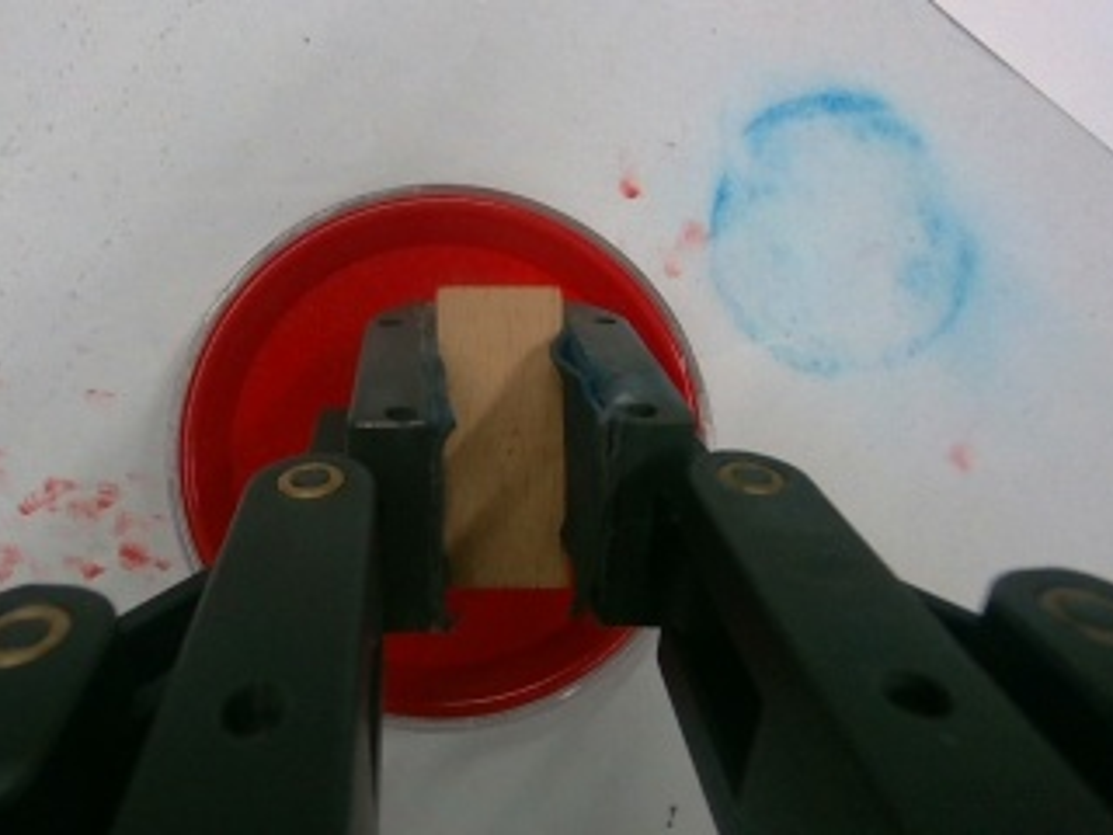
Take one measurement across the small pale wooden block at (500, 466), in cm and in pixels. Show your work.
Physical size ≈ 3.9 cm
Edge pixels: (498, 289), (502, 585)
Size in pixels = √((502 − 498)² + (585 − 289)²) = 296 px
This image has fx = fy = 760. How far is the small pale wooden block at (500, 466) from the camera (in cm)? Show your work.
Distance from the camera = focal length × physical size / size in pixels = 760 × 3.9 / 296 = 10.0 cm
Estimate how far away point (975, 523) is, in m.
0.124
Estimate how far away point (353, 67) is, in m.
0.128
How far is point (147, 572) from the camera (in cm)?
12.1
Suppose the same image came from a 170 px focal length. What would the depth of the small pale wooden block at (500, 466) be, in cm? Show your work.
Distance from the camera = focal length × physical size / size in pixels = 170 × 3.9 / 296 = 2.2 cm
